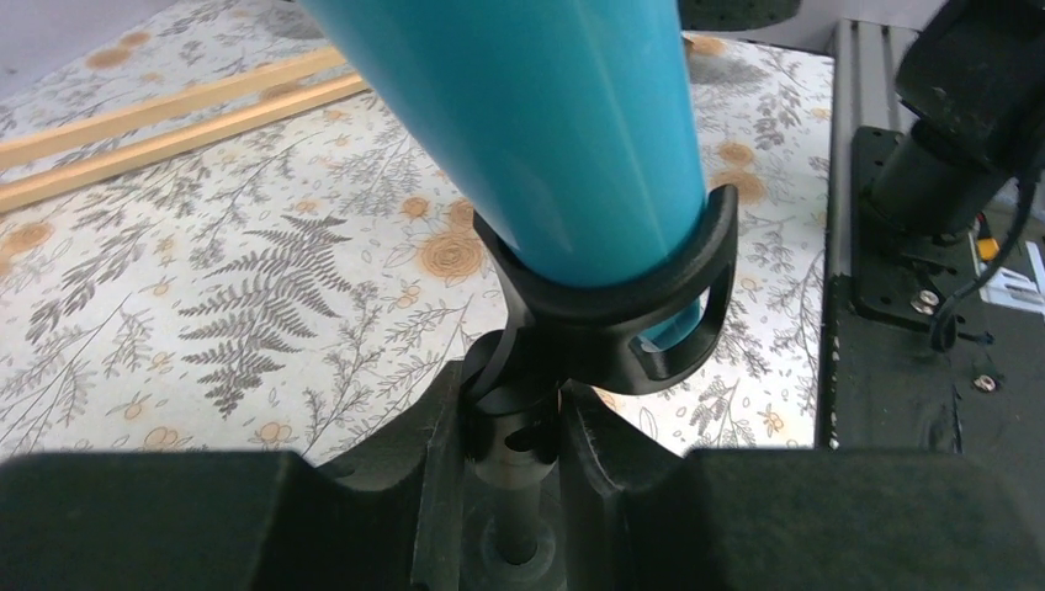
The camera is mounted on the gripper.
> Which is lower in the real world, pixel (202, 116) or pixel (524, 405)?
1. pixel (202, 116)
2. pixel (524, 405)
1
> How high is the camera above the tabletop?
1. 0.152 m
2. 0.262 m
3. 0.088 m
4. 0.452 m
2
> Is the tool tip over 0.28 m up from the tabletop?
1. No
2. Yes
1
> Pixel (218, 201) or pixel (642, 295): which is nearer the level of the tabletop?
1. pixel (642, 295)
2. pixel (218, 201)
2
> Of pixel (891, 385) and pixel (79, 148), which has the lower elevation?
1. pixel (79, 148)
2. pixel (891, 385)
2
